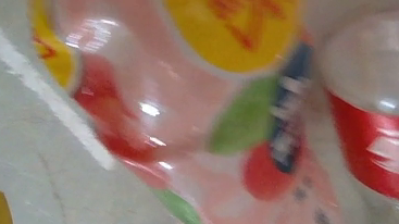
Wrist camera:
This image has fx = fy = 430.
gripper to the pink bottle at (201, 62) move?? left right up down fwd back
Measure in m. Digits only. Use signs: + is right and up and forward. +0.00, +0.03, +0.01
